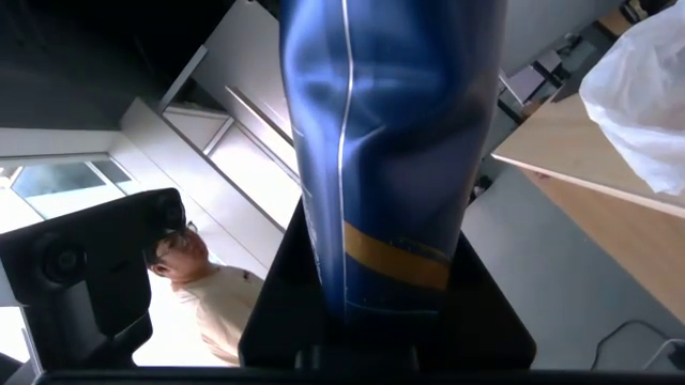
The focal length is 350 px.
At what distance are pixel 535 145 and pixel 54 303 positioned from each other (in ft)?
2.837

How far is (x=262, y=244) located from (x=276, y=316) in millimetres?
2257

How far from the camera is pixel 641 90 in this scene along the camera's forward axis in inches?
16.63

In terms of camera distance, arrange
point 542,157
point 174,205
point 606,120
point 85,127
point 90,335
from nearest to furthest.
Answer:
point 90,335, point 174,205, point 606,120, point 542,157, point 85,127

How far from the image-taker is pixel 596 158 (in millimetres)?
537

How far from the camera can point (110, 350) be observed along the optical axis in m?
0.180

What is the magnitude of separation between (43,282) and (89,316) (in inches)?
1.46

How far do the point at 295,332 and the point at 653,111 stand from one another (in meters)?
0.528

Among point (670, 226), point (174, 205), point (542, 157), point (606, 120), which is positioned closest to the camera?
point (174, 205)

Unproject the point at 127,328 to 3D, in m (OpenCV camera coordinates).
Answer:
(-0.111, 0.072, 0.187)

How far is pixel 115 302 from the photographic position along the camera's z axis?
174 mm

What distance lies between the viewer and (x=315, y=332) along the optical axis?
0.068m

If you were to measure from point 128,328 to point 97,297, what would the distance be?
34mm

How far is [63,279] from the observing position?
0.141 meters

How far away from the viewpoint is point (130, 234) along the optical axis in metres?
0.176

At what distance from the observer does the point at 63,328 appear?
15.6cm

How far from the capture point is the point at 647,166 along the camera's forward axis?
35.3 centimetres

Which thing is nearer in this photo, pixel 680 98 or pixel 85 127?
pixel 680 98

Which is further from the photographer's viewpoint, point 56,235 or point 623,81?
point 623,81

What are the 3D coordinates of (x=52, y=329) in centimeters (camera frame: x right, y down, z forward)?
(-12.5, 6.0, 15.4)

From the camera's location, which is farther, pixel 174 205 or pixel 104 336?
pixel 174 205

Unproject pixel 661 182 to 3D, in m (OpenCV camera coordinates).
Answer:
(0.297, -0.010, 0.320)

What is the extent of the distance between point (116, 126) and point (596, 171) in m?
2.455
